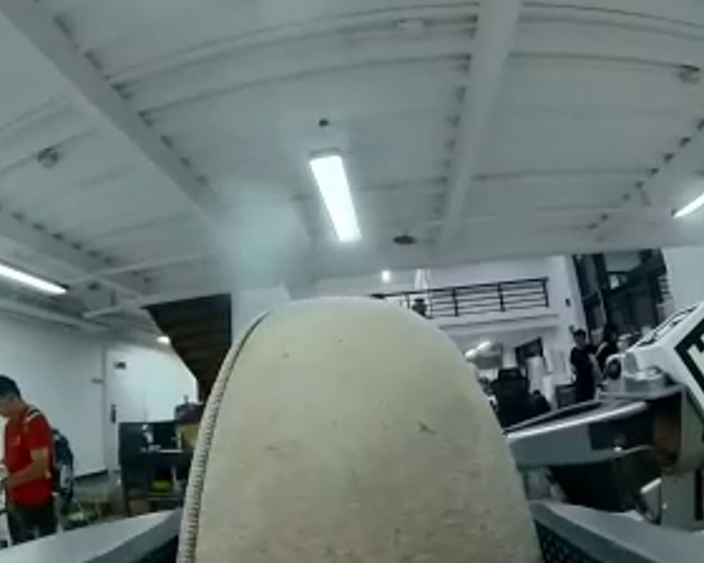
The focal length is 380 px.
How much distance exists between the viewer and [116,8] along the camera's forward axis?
137.3cm

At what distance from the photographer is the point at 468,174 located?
265.5 centimetres

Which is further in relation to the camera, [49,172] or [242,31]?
[49,172]

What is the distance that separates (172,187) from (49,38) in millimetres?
1221

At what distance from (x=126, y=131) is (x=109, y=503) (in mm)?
4313

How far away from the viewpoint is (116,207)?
2.93 meters

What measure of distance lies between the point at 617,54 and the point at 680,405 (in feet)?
7.99

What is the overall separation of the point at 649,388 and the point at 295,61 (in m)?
2.10

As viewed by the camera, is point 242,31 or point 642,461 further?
point 242,31

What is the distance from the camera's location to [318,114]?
88.59 inches

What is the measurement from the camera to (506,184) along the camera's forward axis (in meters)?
3.18

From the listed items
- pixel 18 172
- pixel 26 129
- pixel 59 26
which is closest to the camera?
pixel 59 26

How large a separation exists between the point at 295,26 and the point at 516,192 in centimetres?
246.1

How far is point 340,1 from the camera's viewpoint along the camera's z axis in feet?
5.02

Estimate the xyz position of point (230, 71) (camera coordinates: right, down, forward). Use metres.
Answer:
(-0.636, -1.114, 1.856)

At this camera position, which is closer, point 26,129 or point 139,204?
point 26,129

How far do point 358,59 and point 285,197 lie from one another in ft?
4.93

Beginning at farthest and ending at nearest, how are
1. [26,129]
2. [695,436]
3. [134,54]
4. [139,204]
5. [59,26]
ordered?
[139,204], [26,129], [134,54], [59,26], [695,436]

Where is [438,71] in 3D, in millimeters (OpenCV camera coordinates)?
(471, -1170, 1969)

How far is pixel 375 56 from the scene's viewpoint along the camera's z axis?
1858 millimetres

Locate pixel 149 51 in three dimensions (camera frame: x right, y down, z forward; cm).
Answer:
(-99.1, -115.8, 164.0)

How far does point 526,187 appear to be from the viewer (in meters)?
3.23

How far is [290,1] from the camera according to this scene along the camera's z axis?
1.51m
